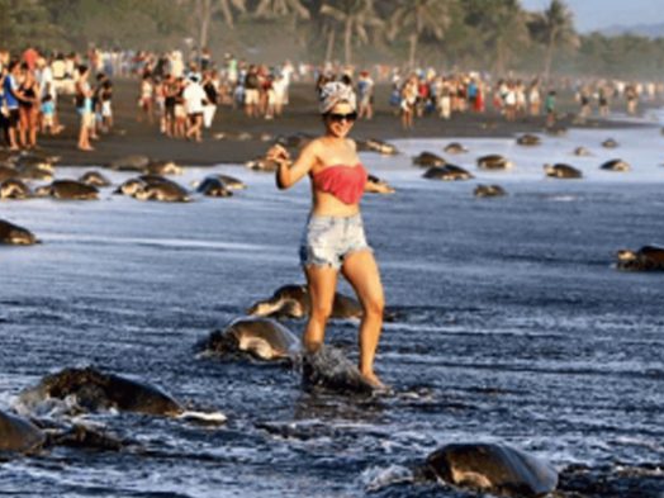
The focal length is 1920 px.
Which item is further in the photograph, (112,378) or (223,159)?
(223,159)

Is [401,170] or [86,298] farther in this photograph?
[401,170]

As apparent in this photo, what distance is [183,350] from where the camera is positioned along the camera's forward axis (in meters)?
12.2

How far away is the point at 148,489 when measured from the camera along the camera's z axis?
8.07 m

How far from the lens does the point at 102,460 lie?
8.61 m

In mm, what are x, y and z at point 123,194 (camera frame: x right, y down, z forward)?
(-2941, -769, 27005)

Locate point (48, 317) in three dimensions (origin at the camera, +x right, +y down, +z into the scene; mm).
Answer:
(-2007, 485, 13557)

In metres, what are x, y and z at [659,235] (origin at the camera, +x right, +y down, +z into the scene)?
(4.50, -0.19, 26.40)

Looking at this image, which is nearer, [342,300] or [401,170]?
[342,300]

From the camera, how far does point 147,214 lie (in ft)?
79.6

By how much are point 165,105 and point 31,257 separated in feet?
86.7

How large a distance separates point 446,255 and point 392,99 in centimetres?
5760

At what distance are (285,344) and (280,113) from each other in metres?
51.9

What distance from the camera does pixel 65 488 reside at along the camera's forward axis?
26.2ft

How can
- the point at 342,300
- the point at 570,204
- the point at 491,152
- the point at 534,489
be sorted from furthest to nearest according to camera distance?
the point at 491,152, the point at 570,204, the point at 342,300, the point at 534,489

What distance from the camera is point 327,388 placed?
10899 millimetres

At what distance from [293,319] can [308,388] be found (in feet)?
10.7

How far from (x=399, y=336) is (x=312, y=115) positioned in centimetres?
5139

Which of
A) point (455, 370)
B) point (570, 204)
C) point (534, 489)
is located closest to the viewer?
point (534, 489)

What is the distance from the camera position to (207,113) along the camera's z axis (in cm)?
4540

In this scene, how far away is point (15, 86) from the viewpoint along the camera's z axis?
34.5 m

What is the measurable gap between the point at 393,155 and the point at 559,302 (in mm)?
29576

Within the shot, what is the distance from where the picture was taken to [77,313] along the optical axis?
13872 millimetres
